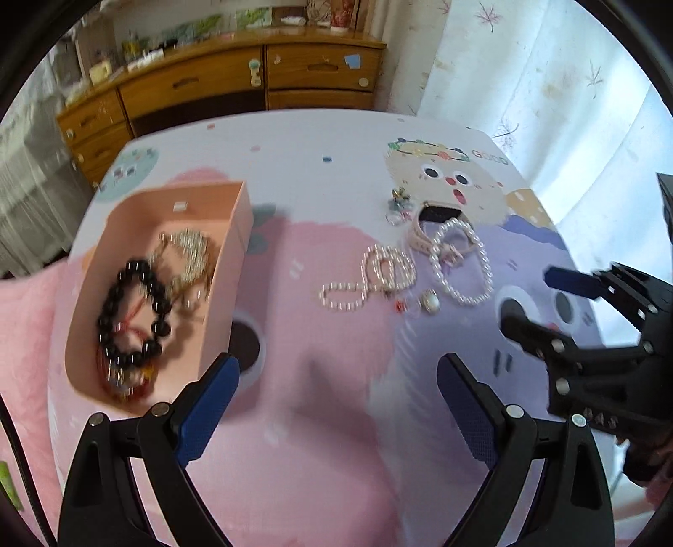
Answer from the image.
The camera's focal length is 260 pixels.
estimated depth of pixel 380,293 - 20 cm
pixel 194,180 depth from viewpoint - 24 cm
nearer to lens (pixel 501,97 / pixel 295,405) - pixel 295,405
